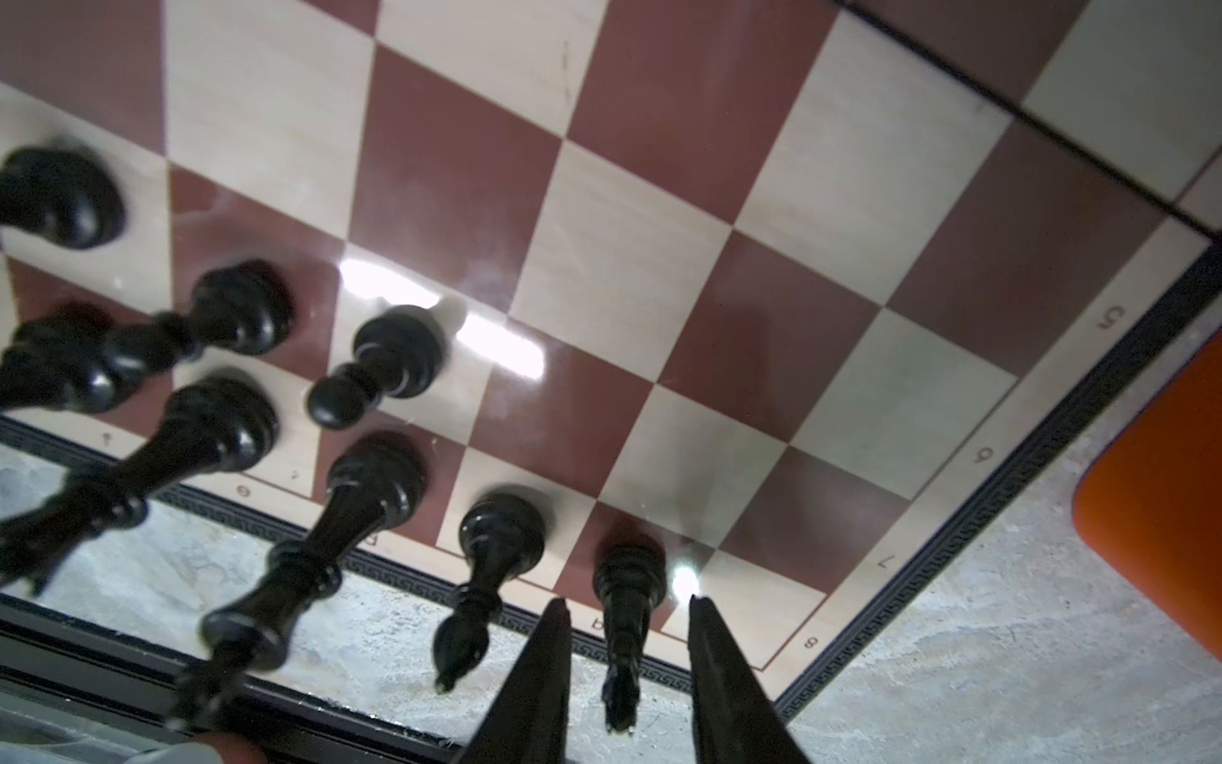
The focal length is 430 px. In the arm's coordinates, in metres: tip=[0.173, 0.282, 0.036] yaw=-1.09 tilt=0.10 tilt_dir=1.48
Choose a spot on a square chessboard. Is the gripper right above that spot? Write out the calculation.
Square chessboard: at (774, 279)
Spot straight below the gripper: (624, 622)
Error right in the picture: about 0.025 m
Error up in the picture: about 0.068 m
Picture right, in the arm's axes = (cos(yaw), sin(yaw)) = (cos(-1.09), sin(-1.09)) = (0.462, -0.887)
Picture up, in the arm's axes = (-sin(yaw), cos(yaw)) = (0.887, 0.462)
Move = error right * picture right + error up * picture up = 0.025 * (0.462, -0.887) + 0.068 * (0.887, 0.462) = (0.072, 0.009) m
Goal = tip + move = (0.173, 0.282) + (0.072, 0.009) = (0.245, 0.291) m
Distance to move = sqrt(0.072^2 + 0.009^2) = 0.073 m
Lined up (within 0.02 m)? 0.073 >= 0.02, so no
